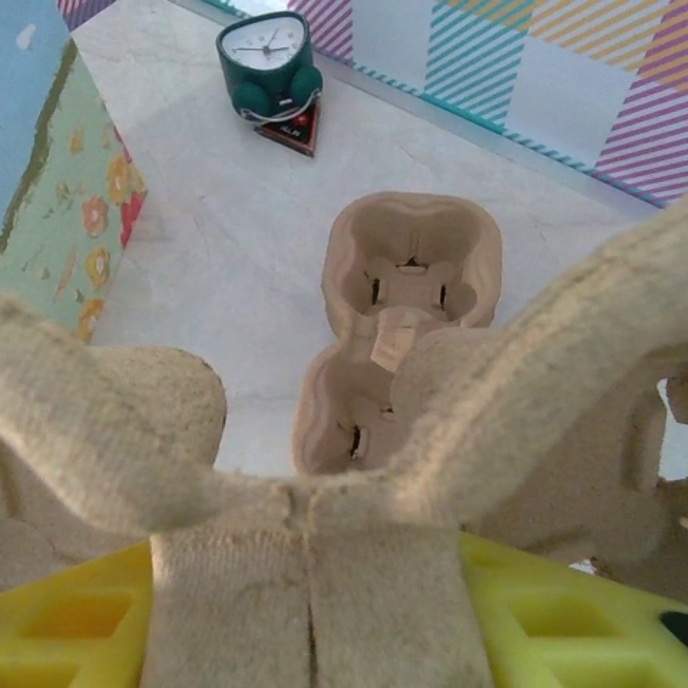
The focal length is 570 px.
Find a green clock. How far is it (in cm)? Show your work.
Pixel: (274, 79)
Edges: (225, 80), (311, 58)
Span in the image = √((311 − 225)² + (80 − 58)²) = 89 px
Physical span ≈ 8.0 cm
Distance from the camera = focal length × physical span / span in the image = 570 × 8.0 / 89 = 51.2 cm
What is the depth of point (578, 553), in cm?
9.7
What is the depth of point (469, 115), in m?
0.526
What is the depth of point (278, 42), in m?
0.508
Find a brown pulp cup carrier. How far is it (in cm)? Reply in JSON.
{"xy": [413, 258], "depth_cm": 38.8}
